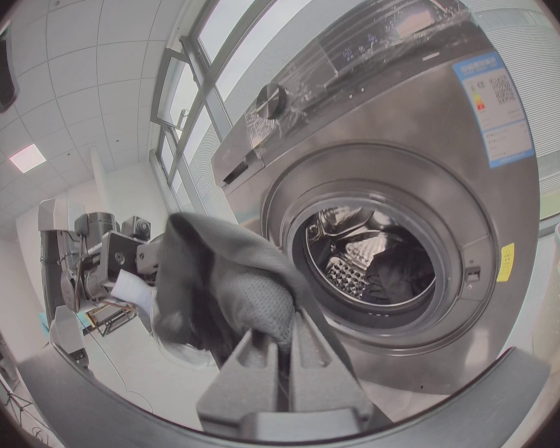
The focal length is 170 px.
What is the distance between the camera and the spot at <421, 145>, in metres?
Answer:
Somewhere near 0.135 m.
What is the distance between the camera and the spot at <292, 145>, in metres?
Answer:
Somewhere near 0.243 m.
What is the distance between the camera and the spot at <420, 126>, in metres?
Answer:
Somewhere near 0.126 m.
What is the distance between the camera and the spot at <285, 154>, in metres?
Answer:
Somewhere near 0.262 m.
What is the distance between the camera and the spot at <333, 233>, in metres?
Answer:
Somewhere near 0.640 m.
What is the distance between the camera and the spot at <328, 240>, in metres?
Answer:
Somewhere near 0.646 m.
